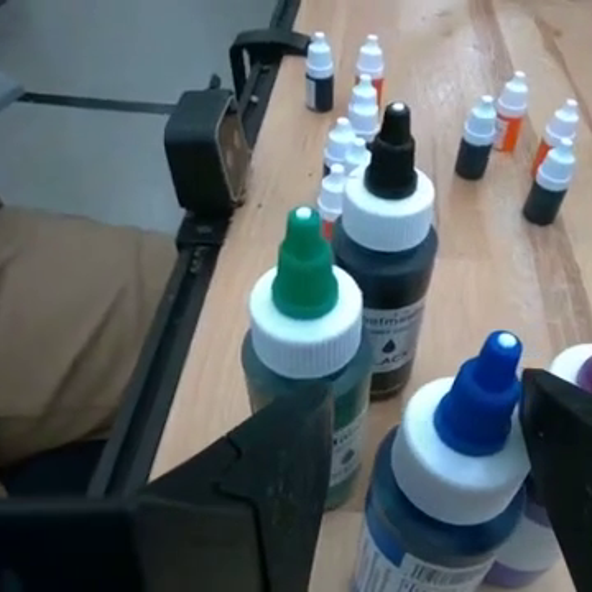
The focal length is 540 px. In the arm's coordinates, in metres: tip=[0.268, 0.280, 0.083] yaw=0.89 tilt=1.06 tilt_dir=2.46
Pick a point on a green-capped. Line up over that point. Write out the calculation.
Green-capped: pixel (303, 285)
Where the gripper would land: (429, 393)
Error right in the image ≈ -0.027 m
Error up in the image ≈ 0.022 m
Image right, in the arm's axes = (cos(yaw), sin(yaw)) = (cos(0.89), sin(0.89)) = (0.629, 0.777)
Image up, in the arm's axes = (-sin(yaw), cos(yaw)) = (-0.777, 0.629)
Move = error right · image right + error up · image up = -0.027 · (0.629, 0.777) + 0.022 · (-0.777, 0.629) = (-0.034, -0.007) m
Goal = tip + move = (0.268, 0.280) + (-0.034, -0.007) = (0.234, 0.273) m
Distance to move = √((-0.034)² + (-0.007)²) = 0.035 m
Lined up before moving (within 0.02 m)? 0.035 ≥ 0.02, so no
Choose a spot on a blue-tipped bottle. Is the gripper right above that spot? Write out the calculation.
Blue-tipped bottle: pixel (446, 494)
Where the gripper would land: (429, 393)
Error right in the image ≈ 0.002 m
Error up in the image ≈ -0.019 m
Image right, in the arm's axes = (cos(yaw), sin(yaw)) = (cos(0.89), sin(0.89)) = (0.629, 0.777)
Image up, in the arm's axes = (-sin(yaw), cos(yaw)) = (-0.777, 0.629)
Move = error right · image right + error up · image up = 0.002 · (0.629, 0.777) + (-0.019) · (-0.777, 0.629) = (0.016, -0.010) m
Goal = tip + move = (0.268, 0.280) + (0.016, -0.010) = (0.284, 0.270) m
Distance to move = √(0.016² + (-0.010)²) = 0.019 m
Lined up (within 0.02 m)? 0.019 < 0.02, so yes
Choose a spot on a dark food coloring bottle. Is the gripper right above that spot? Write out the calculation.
Dark food coloring bottle: pixel (383, 239)
Where the gripper would land: (429, 393)
Error right in the image ≈ -0.009 m
Error up in the image ≈ 0.059 m
Image right, in the arm's axes = (cos(yaw), sin(yaw)) = (cos(0.89), sin(0.89)) = (0.629, 0.777)
Image up, in the arm's axes = (-sin(yaw), cos(yaw)) = (-0.777, 0.629)
Move = error right · image right + error up · image up = -0.009 · (0.629, 0.777) + 0.059 · (-0.777, 0.629) = (-0.052, 0.030) m
Goal = tip + move = (0.268, 0.280) + (-0.052, 0.030) = (0.216, 0.310) m
Distance to move = √((-0.052)² + 0.030²) = 0.060 m
Lined up (within 0.02 m)? 0.060 ≥ 0.02, so no
